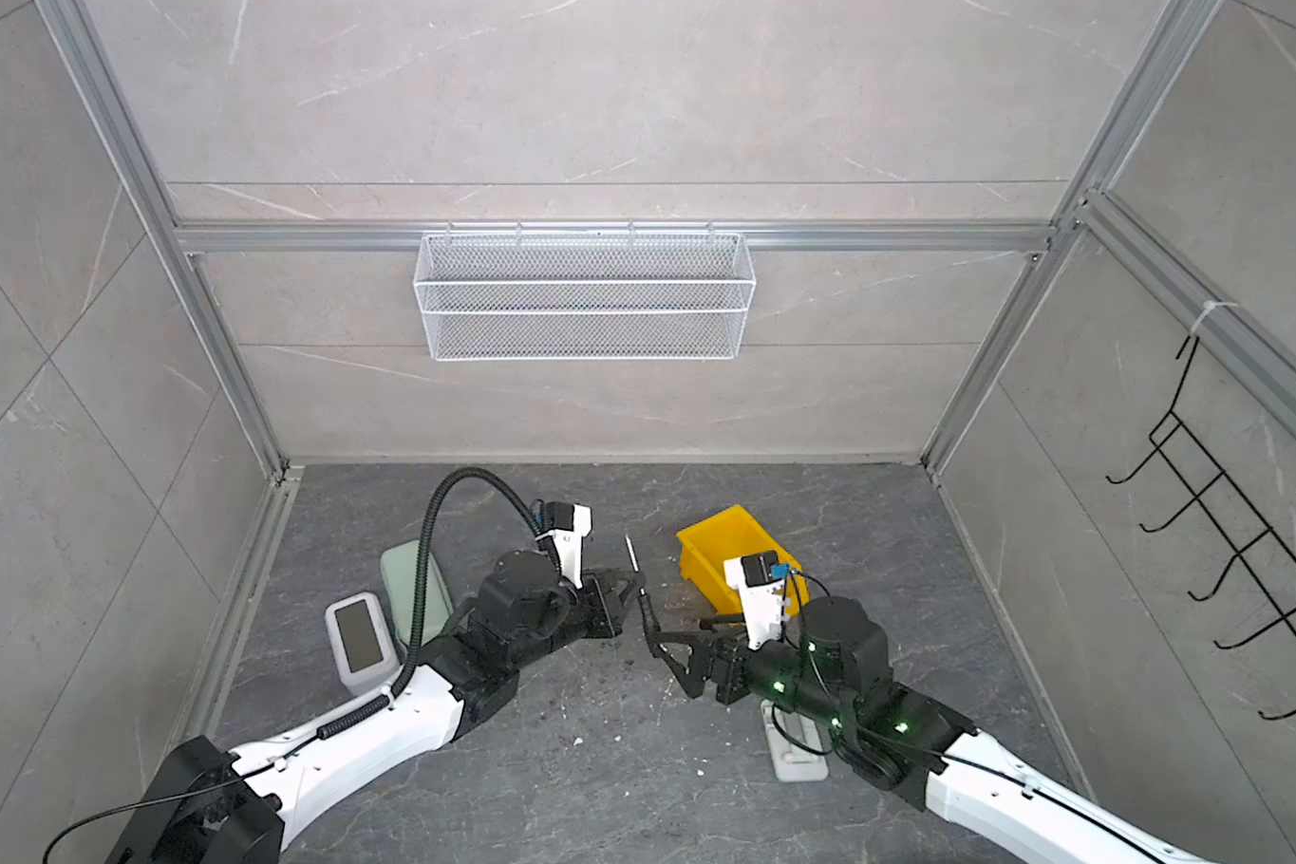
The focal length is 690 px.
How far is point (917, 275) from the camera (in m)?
1.006
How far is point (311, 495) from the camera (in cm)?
118.9
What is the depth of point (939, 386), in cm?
115.8
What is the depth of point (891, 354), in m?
1.106
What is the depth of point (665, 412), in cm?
119.5
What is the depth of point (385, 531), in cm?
114.0
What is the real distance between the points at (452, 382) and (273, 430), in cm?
34.5
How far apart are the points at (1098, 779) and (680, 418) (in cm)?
78.3
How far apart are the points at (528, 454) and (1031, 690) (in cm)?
88.1
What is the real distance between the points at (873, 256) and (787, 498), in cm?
39.7
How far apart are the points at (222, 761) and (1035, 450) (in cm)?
111.2
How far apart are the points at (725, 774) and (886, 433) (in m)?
0.709
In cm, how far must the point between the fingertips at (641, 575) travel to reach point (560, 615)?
13.9
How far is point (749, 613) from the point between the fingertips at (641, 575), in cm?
14.6
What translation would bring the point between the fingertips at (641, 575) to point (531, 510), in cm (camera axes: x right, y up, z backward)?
-12.0, 7.3, 7.7
